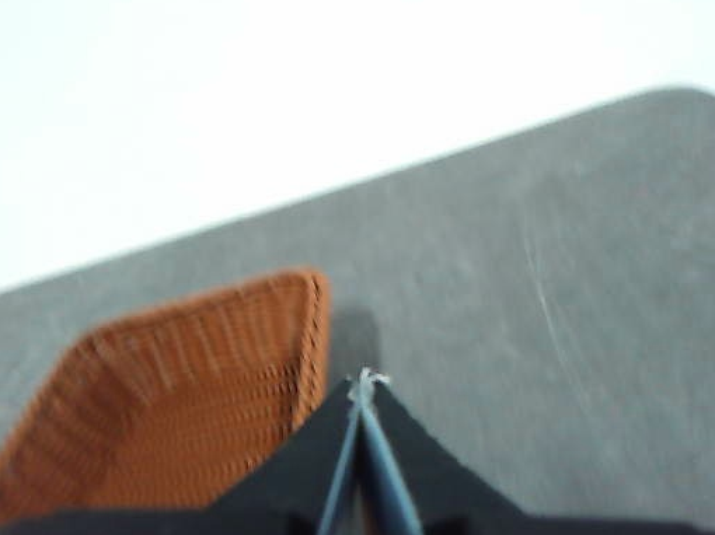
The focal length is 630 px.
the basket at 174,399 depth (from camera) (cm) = 45.9
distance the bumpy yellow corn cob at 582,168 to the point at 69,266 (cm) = Bumpy yellow corn cob not found
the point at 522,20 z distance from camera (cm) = 68.5
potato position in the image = Not in frame
